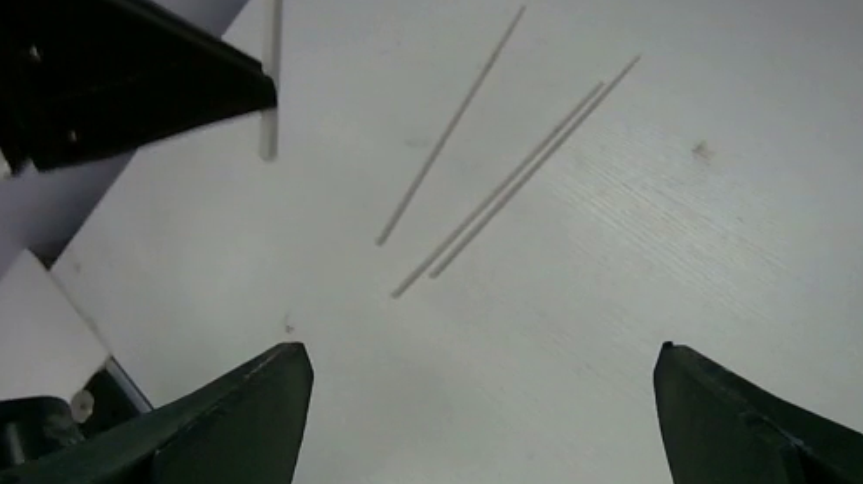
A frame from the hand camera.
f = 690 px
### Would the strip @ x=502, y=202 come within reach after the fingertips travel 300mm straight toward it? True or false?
False.

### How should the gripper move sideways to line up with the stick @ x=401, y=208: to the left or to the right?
left

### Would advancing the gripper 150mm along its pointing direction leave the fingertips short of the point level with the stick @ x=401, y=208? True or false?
True.

